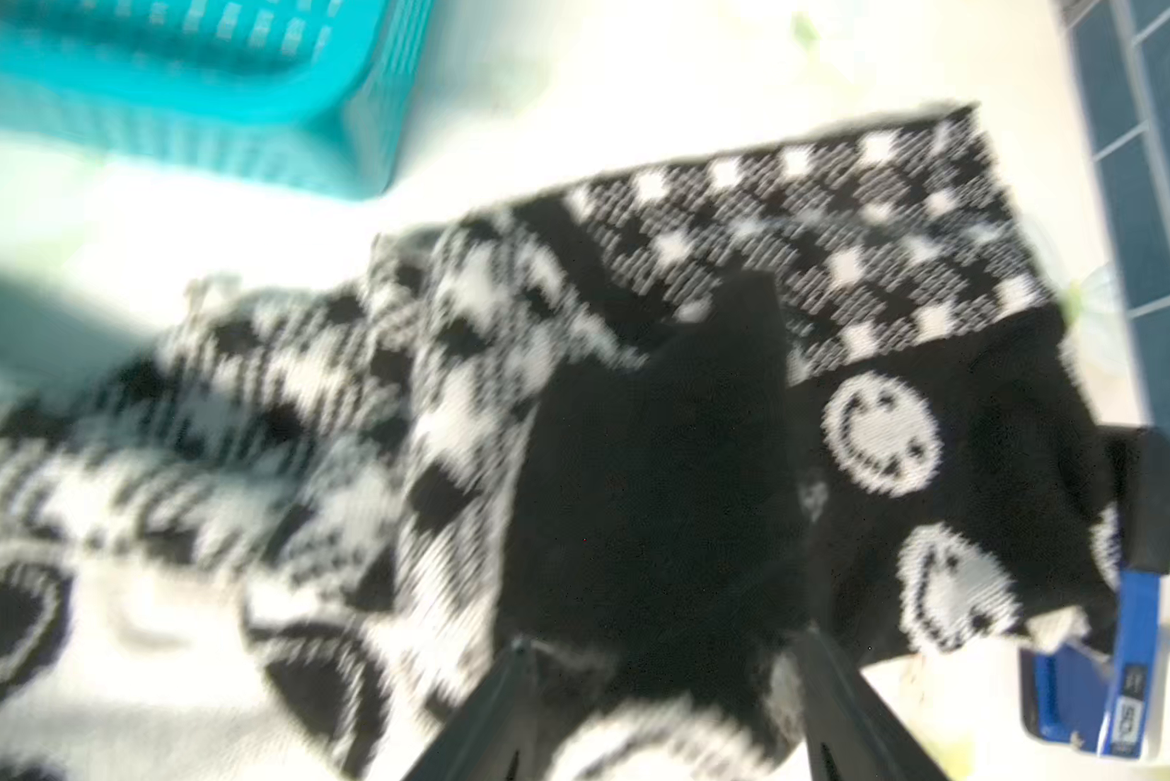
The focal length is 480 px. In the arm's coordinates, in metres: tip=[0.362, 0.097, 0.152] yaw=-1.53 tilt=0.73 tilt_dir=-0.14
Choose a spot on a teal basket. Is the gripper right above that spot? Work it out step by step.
Teal basket: at (237, 62)
Spot straight below the gripper: (608, 575)
Error right in the image ≈ -0.202 m
Error up in the image ≈ 0.237 m
Image right, in the arm's axes = (cos(yaw), sin(yaw)) = (cos(-1.53), sin(-1.53)) = (0.041, -0.999)
Image up, in the arm's axes = (-sin(yaw), cos(yaw)) = (0.999, 0.041)
Move = error right × image right + error up × image up = -0.202 × (0.041, -0.999) + 0.237 × (0.999, 0.041) = (0.228, 0.212) m
Target = tip + move = (0.362, 0.097) + (0.228, 0.212) = (0.590, 0.309) m
Length of the move = √(0.228² + 0.212²) = 0.311 m
Lined up (within 0.02 m)? 0.311 ≥ 0.02, so no
